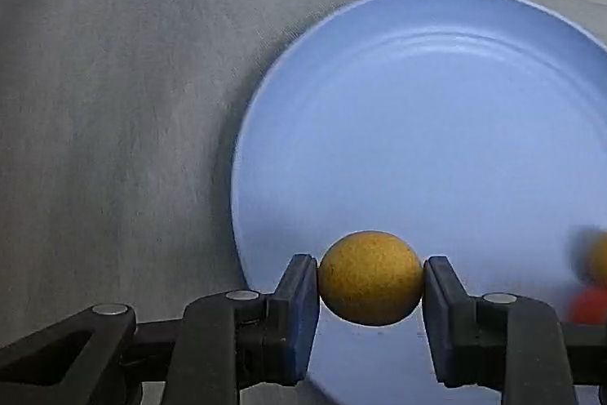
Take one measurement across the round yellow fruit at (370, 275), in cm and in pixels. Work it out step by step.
Real span ≈ 2.2 cm
Opposite edges: (370, 231), (370, 326)
Span in pixels = 326 - 231 = 95 px
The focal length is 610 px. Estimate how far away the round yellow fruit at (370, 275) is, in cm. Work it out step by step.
Distance = focal length × real span / span in pixels = 610 × 2.2 / 95 = 14.1 cm
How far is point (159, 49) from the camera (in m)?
0.258
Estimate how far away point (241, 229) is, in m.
0.210
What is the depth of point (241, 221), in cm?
21.2
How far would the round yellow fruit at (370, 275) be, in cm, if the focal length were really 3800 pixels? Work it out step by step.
Distance = focal length × real span / span in pixels = 3800 × 2.2 / 95 = 88.0 cm
